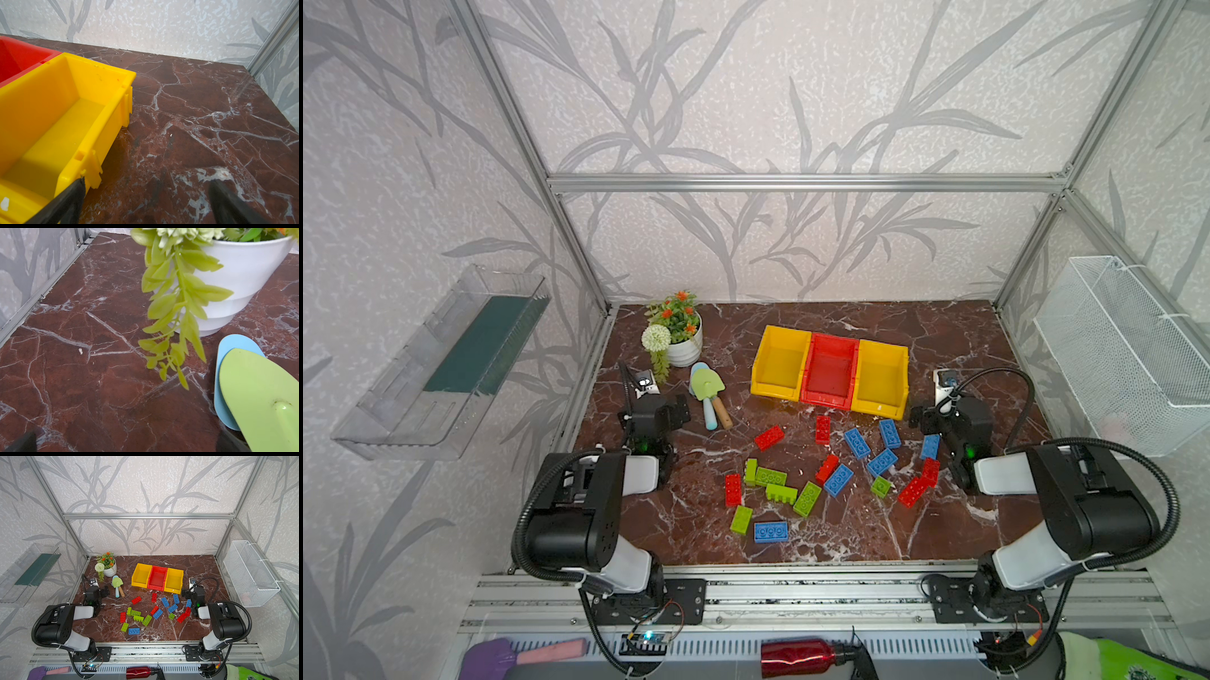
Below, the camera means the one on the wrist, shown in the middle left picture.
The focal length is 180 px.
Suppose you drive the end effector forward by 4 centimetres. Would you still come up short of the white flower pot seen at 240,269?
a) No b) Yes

b) Yes

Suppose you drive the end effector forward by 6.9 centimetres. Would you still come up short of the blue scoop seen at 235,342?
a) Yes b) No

a) Yes

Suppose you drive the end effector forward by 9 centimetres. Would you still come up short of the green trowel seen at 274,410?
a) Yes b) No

b) No

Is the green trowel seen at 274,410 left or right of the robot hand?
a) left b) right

b) right

